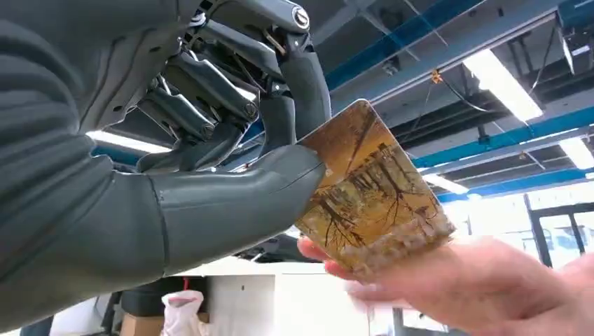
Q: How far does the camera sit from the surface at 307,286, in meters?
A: Somewhere near 0.447 m.
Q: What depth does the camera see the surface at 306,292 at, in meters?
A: It's 0.443 m away.
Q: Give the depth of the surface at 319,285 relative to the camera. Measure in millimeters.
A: The depth is 457 mm.
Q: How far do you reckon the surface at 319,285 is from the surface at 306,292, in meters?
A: Roughly 0.024 m.
